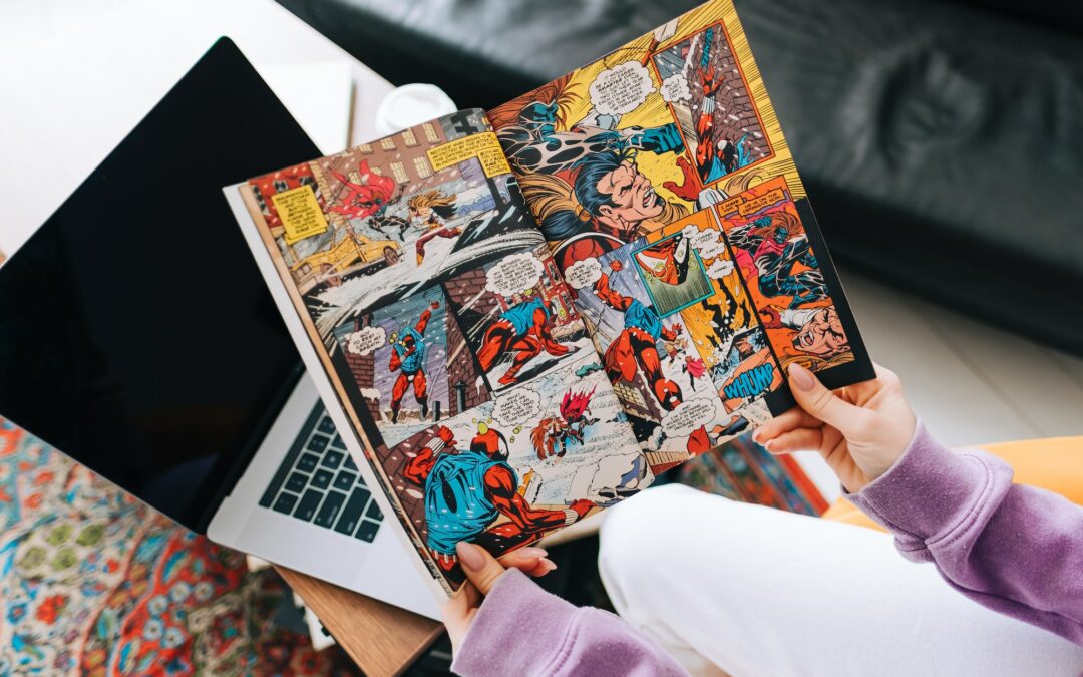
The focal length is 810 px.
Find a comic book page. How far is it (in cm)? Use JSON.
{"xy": [447, 338], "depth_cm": 46.7}
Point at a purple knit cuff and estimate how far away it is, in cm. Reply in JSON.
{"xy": [934, 488], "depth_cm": 52.5}
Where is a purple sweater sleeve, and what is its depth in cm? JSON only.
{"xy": [552, 638], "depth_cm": 49.4}
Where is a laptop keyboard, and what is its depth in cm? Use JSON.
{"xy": [323, 483], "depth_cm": 58.4}
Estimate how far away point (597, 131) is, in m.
0.50
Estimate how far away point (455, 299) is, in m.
0.47
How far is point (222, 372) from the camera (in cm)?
55.2
